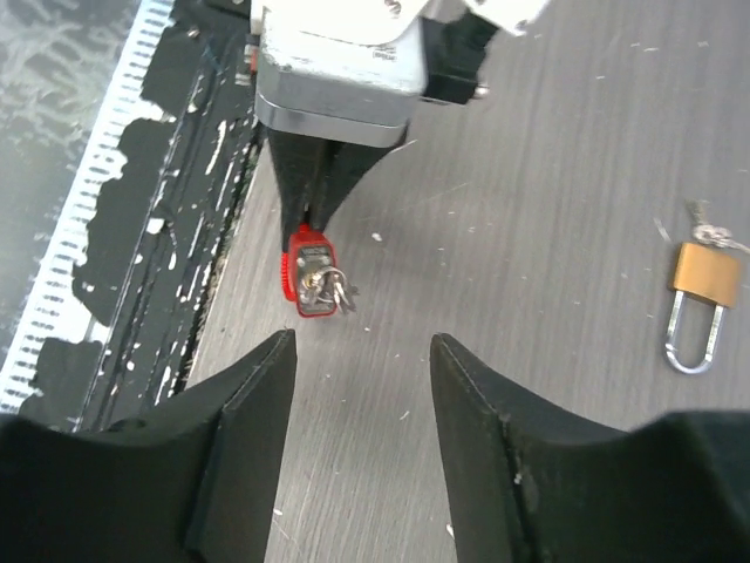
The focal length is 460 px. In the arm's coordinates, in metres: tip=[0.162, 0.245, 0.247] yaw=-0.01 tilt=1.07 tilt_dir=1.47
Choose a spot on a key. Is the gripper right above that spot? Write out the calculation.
Key: pixel (339, 287)
Going straight down, the gripper lands at: (321, 361)
Gap right in the picture ≈ -0.003 m
Gap up in the picture ≈ 0.027 m
Picture right, in the arm's axes = (cos(yaw), sin(yaw)) = (cos(-0.01), sin(-0.01)) = (1.000, -0.010)
Picture up, in the arm's axes = (-sin(yaw), cos(yaw)) = (0.010, 1.000)
Move = gap right × picture right + gap up × picture up = -0.003 × (1.000, -0.010) + 0.027 × (0.010, 1.000) = (-0.003, 0.027) m
Goal = tip + move = (0.162, 0.245) + (-0.003, 0.027) = (0.159, 0.272) m
Distance to move = √((-0.003)² + 0.027²) = 0.027 m
Lined up (within 0.02 m)? 0.027 ≥ 0.02, so no
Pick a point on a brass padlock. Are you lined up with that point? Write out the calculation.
Brass padlock: pixel (703, 276)
Going straight down, the gripper lands at: (321, 361)
Gap right in the picture ≈ 0.339 m
Gap up in the picture ≈ 0.074 m
Picture right, in the arm's axes = (cos(yaw), sin(yaw)) = (cos(-0.01), sin(-0.01)) = (1.000, -0.010)
Picture up, in the arm's axes = (-sin(yaw), cos(yaw)) = (0.010, 1.000)
Move = gap right × picture right + gap up × picture up = 0.339 × (1.000, -0.010) + 0.074 × (0.010, 1.000) = (0.340, 0.071) m
Goal = tip + move = (0.162, 0.245) + (0.340, 0.071) = (0.502, 0.316) m
Distance to move = √(0.340² + 0.071²) = 0.347 m
Lined up (within 0.02 m)? 0.347 ≥ 0.02, so no
